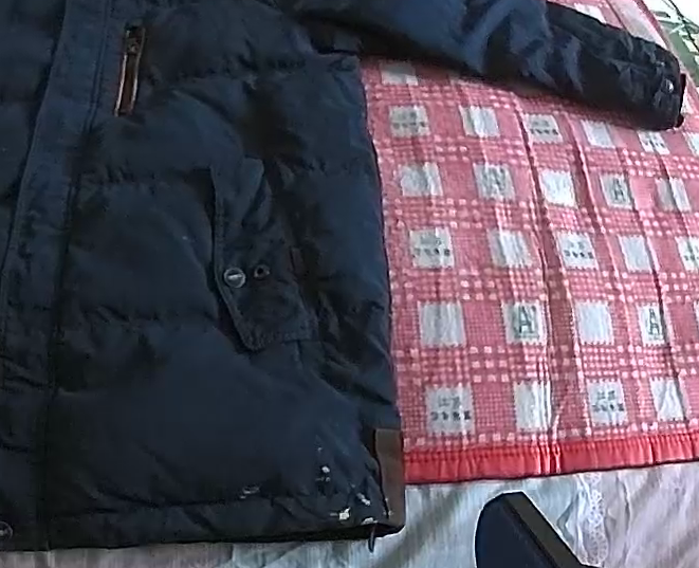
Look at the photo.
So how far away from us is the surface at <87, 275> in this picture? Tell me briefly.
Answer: I'd estimate 53.5 cm.
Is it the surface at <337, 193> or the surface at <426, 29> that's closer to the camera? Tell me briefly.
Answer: Going with the surface at <337, 193>.
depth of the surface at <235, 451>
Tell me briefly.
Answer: 46.6 cm.
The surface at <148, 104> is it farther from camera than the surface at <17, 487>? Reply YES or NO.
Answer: YES
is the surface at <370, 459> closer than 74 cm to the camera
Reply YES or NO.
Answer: YES
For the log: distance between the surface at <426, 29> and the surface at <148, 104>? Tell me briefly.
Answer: Roughly 32.7 cm in a straight line.
